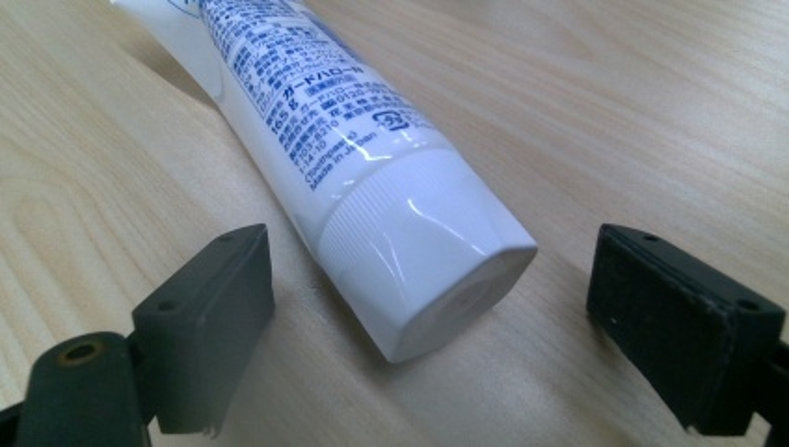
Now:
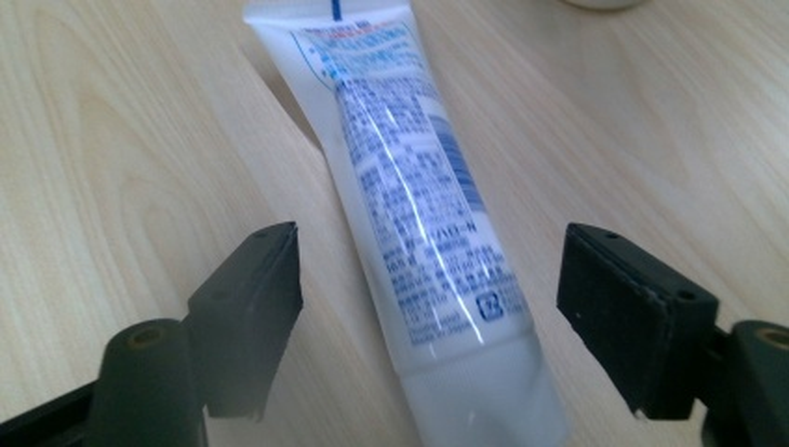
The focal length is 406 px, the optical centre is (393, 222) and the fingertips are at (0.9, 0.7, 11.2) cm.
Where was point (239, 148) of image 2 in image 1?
[125, 125]
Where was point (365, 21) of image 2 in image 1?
out of view
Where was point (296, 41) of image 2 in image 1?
out of view
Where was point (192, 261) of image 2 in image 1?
[75, 245]
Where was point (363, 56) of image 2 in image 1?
out of view
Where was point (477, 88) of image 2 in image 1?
[364, 30]
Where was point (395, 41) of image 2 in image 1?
out of view
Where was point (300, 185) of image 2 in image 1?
[198, 144]
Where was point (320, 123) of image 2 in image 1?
[205, 72]
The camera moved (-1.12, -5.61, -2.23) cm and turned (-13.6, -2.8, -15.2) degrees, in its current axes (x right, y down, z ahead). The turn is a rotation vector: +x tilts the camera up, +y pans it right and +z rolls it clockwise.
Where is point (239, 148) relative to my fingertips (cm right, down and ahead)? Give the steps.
Match in image 1: (125, 125)
Lens distortion: small
With the camera's turn undone = (125, 125) rotated by (13.6, 2.8, 15.2) degrees = (175, -52)
Shift in y = -52 - 148 = -200 px
Pixels from centre = -52 - 222 = -274 px
Depth = (focal length * move down - pixels from centre * move ahead) / shift = (406 * (-5.61) - (-274) * (-2.23)) / (-200) = (-2277.66 - 611.02) / (-200) = -2888.68 / (-200) = 14.4 cm
Right of the camera = (x - centre x) * depth / focal length = (239 - 393) * 14.4 / 406 = -5.5 cm
Down from the camera = (y - centre y) * depth / focal length = (148 - 222) * 14.4 / 406 = -2.6 cm
Offset = (right, down, depth) - fingertips = (-5.5, -2.6, 14.4) - (0.9, 0.7, 11.2) = (-6.4, -3.3, 3.2) cm
Between the fingers? no
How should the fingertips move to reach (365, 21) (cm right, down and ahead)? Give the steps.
Match in image 1: out of view, so can't triangulate
Depth ~ 14.4 cm
Right of the camera = (x - centre x) * depth / focal length = (365 - 393) * 14.4 / 406 = -1.0 cm
Down from the camera = (y - centre y) * depth / focal length = (21 - 222) * 14.4 / 406 = -7.1 cm
Offset = (right, down, depth) - fingertips = (-1.0, -7.1, 14.4) - (0.9, 0.7, 11.2) = (-1.9, -7.8, 3.2) cm
Between the fingers? no
